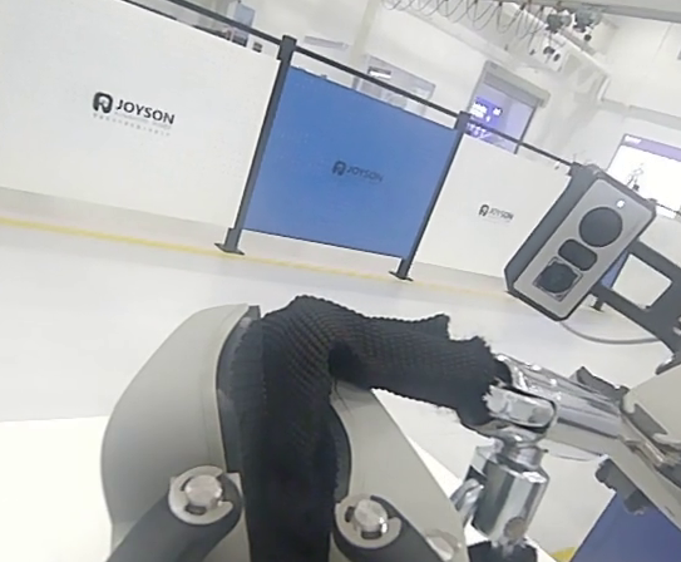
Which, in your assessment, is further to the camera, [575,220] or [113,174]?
[113,174]

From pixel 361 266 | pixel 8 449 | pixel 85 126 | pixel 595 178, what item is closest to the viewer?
pixel 595 178

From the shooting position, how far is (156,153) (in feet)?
10.447

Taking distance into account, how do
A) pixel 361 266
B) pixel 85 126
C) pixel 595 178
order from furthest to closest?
pixel 361 266
pixel 85 126
pixel 595 178

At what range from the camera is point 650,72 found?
672.8 cm

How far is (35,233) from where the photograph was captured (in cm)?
284.3

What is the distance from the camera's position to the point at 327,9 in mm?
6414

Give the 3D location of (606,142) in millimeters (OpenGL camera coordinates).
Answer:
(2901, 1496, -7018)

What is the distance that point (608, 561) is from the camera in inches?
47.49

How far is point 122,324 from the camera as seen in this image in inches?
90.54

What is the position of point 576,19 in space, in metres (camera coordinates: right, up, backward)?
(2.399, 2.650, -6.660)

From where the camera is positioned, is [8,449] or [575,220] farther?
[8,449]

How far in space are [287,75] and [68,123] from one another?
3.764ft

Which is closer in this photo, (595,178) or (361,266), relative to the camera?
(595,178)

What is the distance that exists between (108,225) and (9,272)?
0.995 m

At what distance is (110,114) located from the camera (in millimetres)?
2993

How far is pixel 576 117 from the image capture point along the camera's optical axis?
23.087 ft

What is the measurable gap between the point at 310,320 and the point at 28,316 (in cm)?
226.5

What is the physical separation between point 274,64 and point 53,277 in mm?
1598

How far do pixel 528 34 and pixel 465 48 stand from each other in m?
0.637

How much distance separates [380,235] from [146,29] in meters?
1.878

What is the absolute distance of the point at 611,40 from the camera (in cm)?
701.3

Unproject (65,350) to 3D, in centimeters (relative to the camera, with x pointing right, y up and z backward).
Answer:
(-92.8, -22.8, -195.8)
